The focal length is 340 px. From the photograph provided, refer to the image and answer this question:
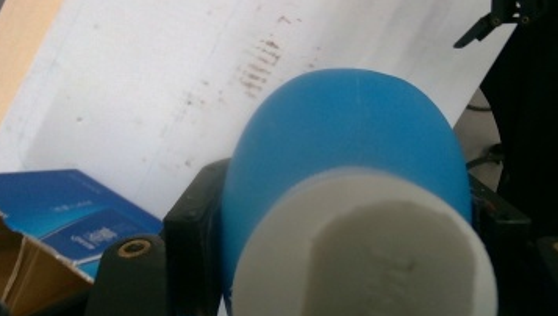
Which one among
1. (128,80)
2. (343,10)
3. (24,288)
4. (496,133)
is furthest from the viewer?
(496,133)

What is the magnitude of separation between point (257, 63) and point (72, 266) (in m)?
0.285

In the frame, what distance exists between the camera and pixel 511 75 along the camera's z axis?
0.494m

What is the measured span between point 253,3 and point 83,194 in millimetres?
302

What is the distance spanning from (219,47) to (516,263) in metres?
0.408

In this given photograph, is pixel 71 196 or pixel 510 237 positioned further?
pixel 71 196

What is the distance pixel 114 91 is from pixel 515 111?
575mm

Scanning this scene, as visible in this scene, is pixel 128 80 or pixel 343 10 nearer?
pixel 343 10

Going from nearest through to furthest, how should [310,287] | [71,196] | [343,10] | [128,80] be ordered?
[310,287]
[71,196]
[343,10]
[128,80]

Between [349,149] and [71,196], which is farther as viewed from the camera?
[71,196]

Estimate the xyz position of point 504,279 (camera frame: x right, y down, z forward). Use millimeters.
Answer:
(51, 28, 74)

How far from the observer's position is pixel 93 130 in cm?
45.2

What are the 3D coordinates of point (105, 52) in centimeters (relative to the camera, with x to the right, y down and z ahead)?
(-22.2, -13.5, 44.5)

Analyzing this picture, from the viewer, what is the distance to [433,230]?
0.053 metres

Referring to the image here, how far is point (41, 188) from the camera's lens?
1.194 ft

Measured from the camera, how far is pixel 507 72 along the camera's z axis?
1.633 feet

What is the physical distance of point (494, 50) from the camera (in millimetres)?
389

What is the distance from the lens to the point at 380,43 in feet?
1.323

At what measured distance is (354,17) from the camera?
1.329ft

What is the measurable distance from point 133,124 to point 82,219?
142 mm

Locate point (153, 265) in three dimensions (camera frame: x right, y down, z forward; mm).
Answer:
(-25, 21, 68)

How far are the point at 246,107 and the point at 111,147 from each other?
7.27 inches

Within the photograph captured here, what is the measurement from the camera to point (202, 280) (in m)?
0.077
